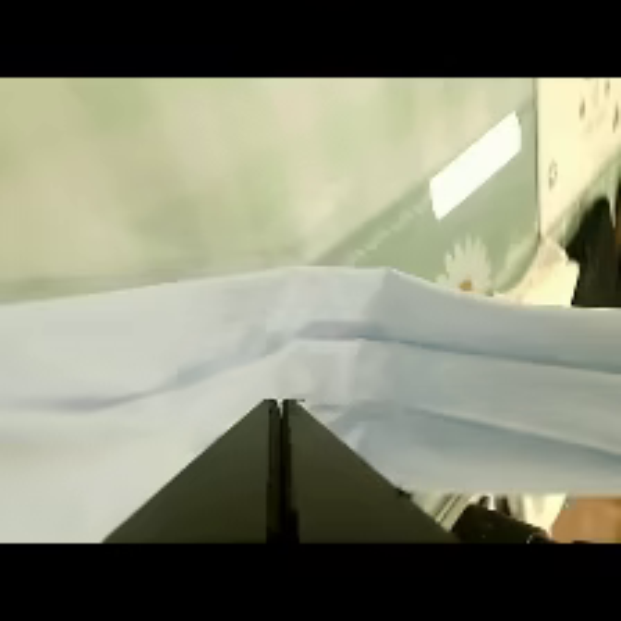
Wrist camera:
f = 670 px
Which is closer: the spot at pixel (48,200), the spot at pixel (203,126)?
the spot at pixel (48,200)

Would you say the spot at pixel (522,525) or the spot at pixel (217,239) is farther from the camera?
the spot at pixel (522,525)

How far is the spot at pixel (345,109) from where the picture was taken?
41.4 cm

The spot at pixel (48,200) to the spot at pixel (536,120), how far?
51.9 cm

What's the depth of the spot at pixel (370,101) in this frame?
43.2 cm

